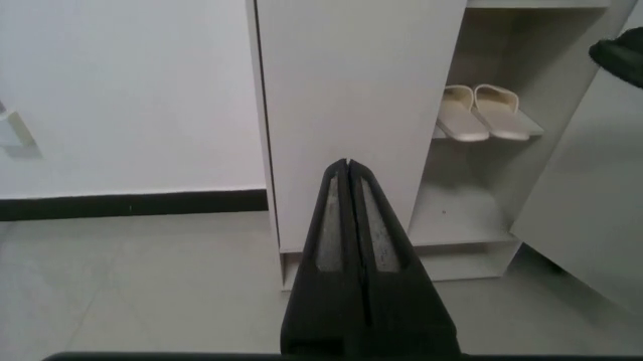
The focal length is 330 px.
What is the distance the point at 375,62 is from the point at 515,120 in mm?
313

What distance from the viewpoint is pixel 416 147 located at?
0.473 m

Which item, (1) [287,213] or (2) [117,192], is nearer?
(1) [287,213]

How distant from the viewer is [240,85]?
2.171 ft

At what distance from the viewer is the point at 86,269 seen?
71.8 centimetres

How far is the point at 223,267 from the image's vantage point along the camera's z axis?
725mm

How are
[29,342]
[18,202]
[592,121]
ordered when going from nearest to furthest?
[592,121] < [29,342] < [18,202]

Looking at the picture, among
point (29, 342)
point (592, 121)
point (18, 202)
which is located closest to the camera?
point (592, 121)

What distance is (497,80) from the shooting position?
690 mm

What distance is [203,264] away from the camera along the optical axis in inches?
28.68

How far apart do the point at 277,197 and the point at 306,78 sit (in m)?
0.186

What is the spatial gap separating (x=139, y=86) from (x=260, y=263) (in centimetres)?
43.9

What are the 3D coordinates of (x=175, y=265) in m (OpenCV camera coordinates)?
(-0.324, 0.190, 0.726)

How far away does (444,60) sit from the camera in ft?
1.303

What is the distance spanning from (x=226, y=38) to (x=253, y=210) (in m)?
0.414

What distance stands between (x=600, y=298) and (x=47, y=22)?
1183mm

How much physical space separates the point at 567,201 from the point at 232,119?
0.631 meters

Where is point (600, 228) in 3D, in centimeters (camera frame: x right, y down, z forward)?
(42.4, 7.4, 50.0)

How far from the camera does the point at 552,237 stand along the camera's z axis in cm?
56.6

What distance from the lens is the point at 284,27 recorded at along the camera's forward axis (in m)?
0.351

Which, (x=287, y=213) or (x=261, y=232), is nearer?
(x=287, y=213)

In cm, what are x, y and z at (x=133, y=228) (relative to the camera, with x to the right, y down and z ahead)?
(-46.0, 11.8, 80.0)

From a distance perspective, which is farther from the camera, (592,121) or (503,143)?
(503,143)
